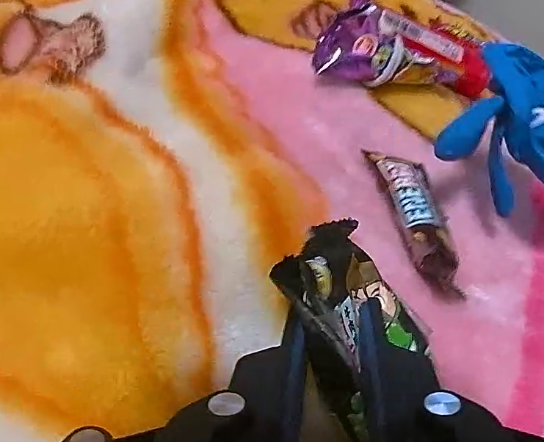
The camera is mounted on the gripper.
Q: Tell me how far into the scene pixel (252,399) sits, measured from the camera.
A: Approximately 0.083 meters
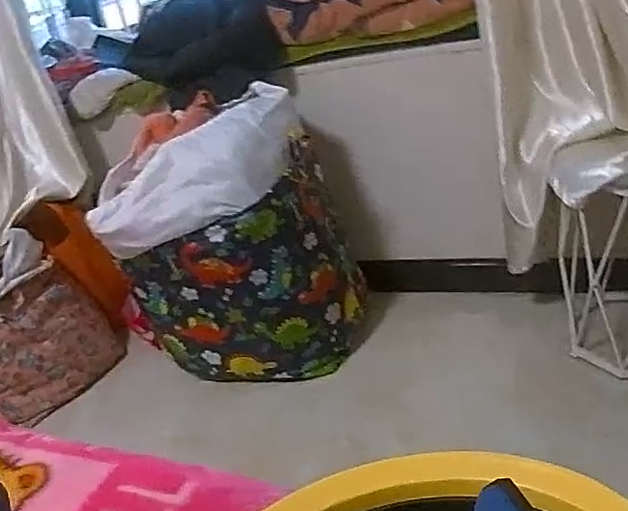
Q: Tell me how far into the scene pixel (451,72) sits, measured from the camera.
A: Approximately 1.282 meters
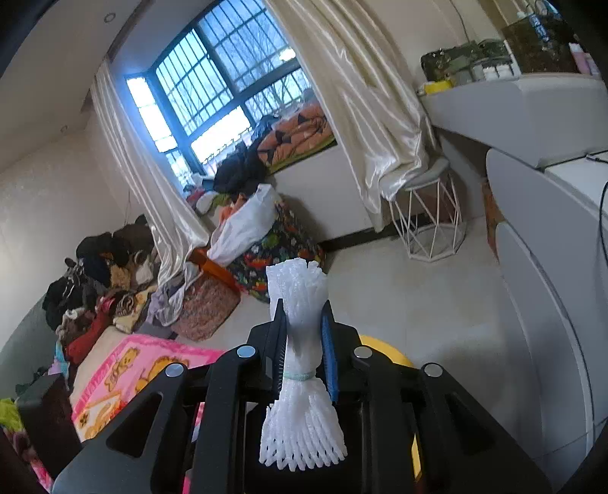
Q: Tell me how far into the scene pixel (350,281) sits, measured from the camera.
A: Approximately 1.254 meters
